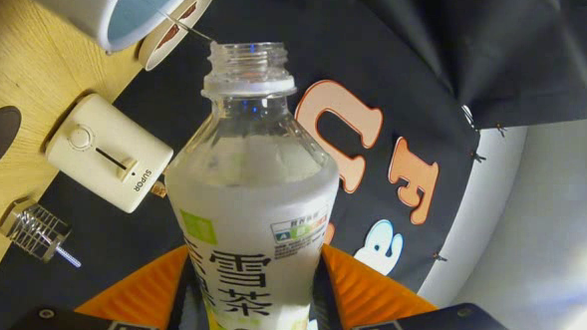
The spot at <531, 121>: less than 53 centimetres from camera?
No.
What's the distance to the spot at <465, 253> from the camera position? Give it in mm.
1837
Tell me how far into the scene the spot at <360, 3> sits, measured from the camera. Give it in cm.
98.2
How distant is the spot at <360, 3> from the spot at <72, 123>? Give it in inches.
39.8
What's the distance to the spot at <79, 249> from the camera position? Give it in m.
0.544
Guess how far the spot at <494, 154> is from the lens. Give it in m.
1.825
